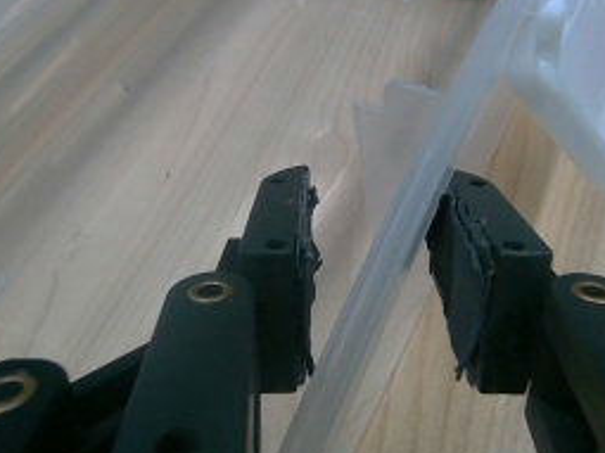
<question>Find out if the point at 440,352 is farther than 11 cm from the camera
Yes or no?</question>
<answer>Yes</answer>
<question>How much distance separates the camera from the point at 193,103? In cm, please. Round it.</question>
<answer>24 cm</answer>
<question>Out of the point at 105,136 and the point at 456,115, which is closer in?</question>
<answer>The point at 456,115</answer>
